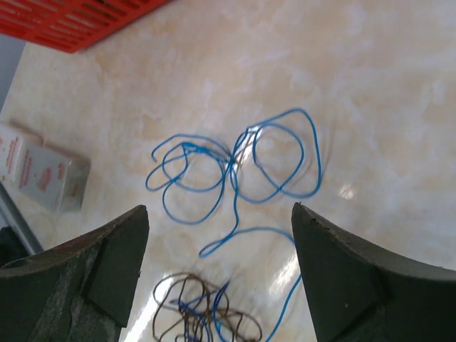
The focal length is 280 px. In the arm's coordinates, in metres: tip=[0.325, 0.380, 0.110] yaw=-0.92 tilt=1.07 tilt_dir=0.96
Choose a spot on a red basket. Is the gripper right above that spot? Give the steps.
Red basket: at (64, 25)
Where the gripper would land: (276, 209)
Offset right in the image ≈ -0.218 m
Offset up in the image ≈ 0.197 m
Image right, in the arm's axes = (cos(yaw), sin(yaw)) = (cos(-0.92), sin(-0.92)) = (0.606, -0.796)
Image up, in the arm's axes = (-sin(yaw), cos(yaw)) = (0.796, 0.606)
Move = offset right × image right + offset up × image up = -0.218 × (0.606, -0.796) + 0.197 × (0.796, 0.606) = (0.025, 0.293) m
Target = tip + move = (0.325, 0.380) + (0.025, 0.293) = (0.350, 0.673) m
Distance to move = √(0.025² + 0.293²) = 0.294 m
Lined up (within 0.02 m)? 0.294 ≥ 0.02, so no
